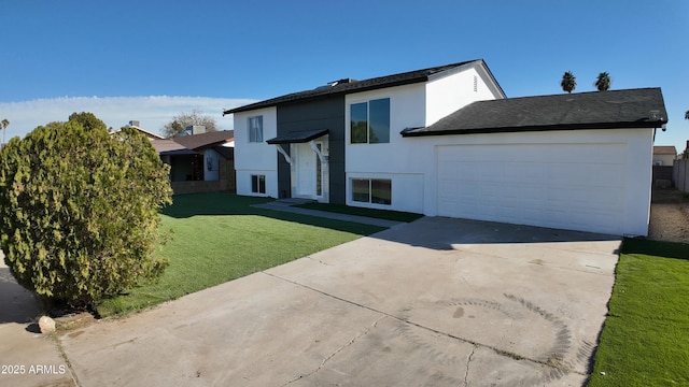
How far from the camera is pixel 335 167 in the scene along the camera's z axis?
14977 mm

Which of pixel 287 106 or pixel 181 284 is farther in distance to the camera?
pixel 287 106

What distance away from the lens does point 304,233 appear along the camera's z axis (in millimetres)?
9594

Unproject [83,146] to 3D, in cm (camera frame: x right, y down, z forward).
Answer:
(-326, -58, 454)

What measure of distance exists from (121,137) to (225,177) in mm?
18495

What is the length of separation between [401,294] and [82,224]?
429 cm

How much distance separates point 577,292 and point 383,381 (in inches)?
146

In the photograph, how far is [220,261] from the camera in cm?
709

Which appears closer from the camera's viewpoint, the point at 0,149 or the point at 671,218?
the point at 0,149

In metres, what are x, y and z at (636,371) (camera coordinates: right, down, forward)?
(2.59, 1.58, 3.22)

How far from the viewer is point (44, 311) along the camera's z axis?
16.4 feet

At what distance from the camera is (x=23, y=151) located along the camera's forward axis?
4.31 meters

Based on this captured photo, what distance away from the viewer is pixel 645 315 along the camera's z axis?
4.38 metres

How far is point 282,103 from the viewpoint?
54.9 ft

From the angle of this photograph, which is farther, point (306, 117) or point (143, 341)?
point (306, 117)

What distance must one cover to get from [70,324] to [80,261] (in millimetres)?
874

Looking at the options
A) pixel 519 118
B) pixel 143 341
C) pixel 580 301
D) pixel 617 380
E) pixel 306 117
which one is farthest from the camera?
pixel 306 117

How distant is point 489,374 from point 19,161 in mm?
5587

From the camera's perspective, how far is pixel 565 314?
15.2ft

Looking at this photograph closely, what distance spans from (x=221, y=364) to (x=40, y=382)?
160 cm

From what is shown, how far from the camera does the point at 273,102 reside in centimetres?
1708

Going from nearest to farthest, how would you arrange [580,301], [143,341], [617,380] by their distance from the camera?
1. [617,380]
2. [143,341]
3. [580,301]

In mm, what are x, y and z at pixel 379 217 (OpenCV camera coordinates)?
(1154, 799, 11992)
